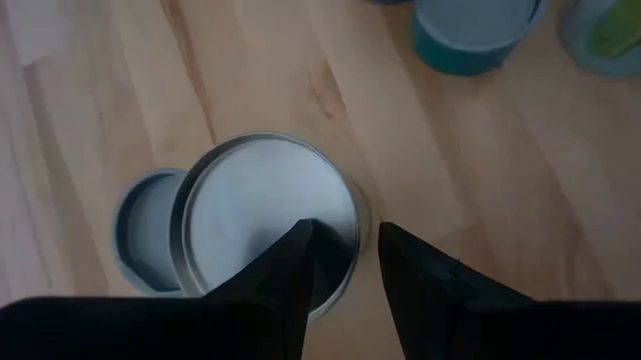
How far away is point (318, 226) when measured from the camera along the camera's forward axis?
0.12 metres

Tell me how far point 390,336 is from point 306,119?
0.14m

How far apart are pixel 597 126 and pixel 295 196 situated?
17.6 cm

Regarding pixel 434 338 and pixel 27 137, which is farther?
pixel 27 137

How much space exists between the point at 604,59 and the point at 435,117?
0.281ft

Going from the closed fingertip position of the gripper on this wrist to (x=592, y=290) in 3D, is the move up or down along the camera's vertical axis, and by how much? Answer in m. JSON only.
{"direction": "down", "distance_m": 0.039}

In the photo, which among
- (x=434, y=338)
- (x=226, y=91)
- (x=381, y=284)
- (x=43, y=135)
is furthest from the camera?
(x=43, y=135)

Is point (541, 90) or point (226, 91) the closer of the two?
point (541, 90)

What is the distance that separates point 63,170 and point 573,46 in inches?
13.78

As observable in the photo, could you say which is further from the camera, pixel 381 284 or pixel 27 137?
pixel 27 137

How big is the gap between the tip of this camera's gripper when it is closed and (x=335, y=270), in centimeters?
1.5

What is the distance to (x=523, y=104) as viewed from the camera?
0.611 feet

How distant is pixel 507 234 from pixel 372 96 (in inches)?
4.48

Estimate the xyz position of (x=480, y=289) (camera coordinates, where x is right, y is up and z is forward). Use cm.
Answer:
(3.0, -2.0, 6.2)

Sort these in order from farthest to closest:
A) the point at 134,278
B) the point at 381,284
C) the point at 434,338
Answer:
the point at 381,284
the point at 134,278
the point at 434,338

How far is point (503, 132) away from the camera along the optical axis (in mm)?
187

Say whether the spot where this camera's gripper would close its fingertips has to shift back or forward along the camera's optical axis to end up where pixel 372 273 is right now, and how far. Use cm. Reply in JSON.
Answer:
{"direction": "forward", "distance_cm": 8.7}

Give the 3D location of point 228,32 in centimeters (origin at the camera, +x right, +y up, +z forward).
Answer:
(-6.6, 10.7, 22.9)

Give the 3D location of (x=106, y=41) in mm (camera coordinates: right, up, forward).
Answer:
(-168, 111, 250)

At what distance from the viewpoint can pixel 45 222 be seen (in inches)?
9.77

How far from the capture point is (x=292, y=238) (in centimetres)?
8.9

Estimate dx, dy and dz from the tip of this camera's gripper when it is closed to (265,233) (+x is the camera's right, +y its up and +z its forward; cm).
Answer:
(-3.2, 0.0, 1.4)

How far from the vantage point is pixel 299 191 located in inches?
4.79

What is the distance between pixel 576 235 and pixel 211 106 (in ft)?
0.78

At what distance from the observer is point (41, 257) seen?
0.809ft

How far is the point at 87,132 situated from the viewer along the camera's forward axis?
0.25 m

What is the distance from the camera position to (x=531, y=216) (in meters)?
0.18
